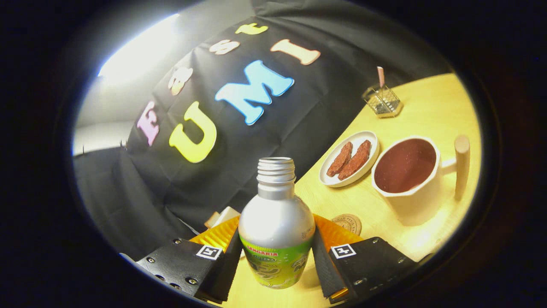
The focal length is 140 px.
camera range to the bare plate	no bare plate visible
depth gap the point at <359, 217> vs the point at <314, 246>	8.7 centimetres
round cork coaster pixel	<348, 222>
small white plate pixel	<327, 176>
